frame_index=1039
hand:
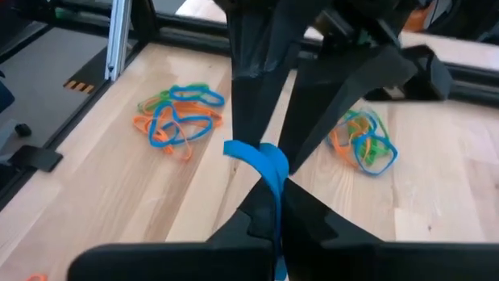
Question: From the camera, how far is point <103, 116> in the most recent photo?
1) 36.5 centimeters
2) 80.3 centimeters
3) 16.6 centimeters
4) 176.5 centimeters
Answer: 1

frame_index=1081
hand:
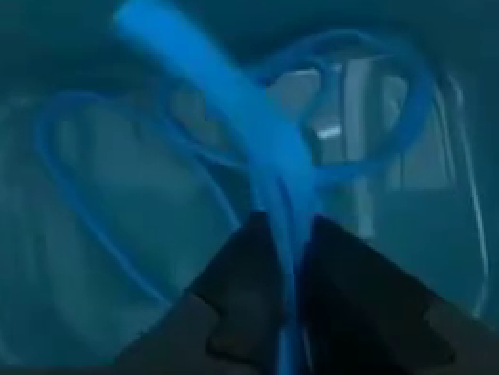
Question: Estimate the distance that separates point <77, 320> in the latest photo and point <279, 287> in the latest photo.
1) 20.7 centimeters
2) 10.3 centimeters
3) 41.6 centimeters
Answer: 2

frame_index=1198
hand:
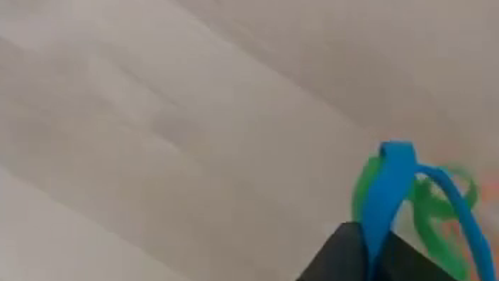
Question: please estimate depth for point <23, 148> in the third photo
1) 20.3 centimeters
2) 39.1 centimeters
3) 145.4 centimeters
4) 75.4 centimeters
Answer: 1

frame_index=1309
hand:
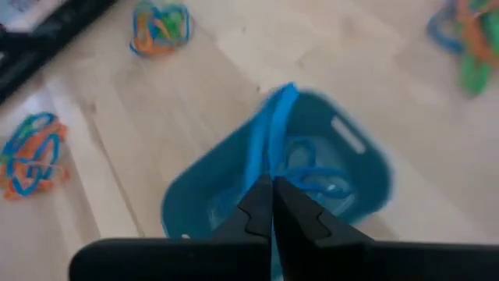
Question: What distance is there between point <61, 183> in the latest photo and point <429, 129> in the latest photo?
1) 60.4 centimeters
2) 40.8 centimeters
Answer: 2

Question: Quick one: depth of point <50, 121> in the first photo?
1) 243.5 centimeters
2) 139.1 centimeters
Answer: 2

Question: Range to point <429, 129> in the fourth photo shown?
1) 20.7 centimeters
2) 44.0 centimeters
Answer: 1

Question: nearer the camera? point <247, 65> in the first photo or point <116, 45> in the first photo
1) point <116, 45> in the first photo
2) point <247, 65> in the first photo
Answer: 2

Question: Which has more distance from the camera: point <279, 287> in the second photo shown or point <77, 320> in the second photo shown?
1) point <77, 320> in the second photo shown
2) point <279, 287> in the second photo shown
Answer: 1

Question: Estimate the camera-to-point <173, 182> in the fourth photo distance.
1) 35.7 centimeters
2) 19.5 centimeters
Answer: 2

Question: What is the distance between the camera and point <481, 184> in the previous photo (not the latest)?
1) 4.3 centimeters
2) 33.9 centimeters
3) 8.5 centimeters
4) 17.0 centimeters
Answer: 4

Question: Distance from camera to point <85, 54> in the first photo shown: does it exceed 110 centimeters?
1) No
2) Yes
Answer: 2

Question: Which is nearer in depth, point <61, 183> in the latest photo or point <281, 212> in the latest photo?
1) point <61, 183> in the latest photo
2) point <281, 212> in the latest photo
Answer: 2

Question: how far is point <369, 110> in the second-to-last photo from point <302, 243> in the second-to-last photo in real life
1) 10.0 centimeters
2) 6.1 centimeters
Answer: 2

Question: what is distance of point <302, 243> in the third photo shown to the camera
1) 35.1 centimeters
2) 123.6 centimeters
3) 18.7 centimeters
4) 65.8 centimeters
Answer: 3

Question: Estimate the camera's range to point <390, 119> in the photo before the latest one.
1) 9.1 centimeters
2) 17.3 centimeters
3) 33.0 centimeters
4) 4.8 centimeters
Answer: 2

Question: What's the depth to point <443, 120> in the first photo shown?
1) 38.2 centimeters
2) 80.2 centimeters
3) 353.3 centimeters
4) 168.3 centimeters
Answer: 1

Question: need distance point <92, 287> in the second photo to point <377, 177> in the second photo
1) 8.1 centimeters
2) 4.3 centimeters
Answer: 1

